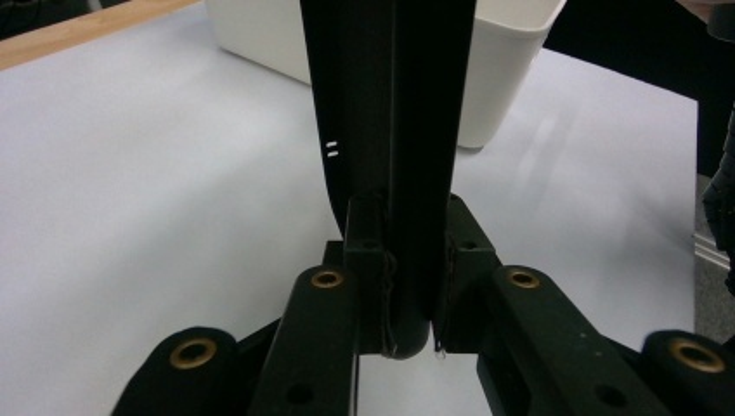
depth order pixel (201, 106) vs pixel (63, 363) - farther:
pixel (201, 106)
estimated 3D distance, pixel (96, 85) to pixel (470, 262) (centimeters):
34.0
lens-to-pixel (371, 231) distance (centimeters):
8.6
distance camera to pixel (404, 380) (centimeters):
17.1
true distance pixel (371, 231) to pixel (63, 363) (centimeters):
16.4
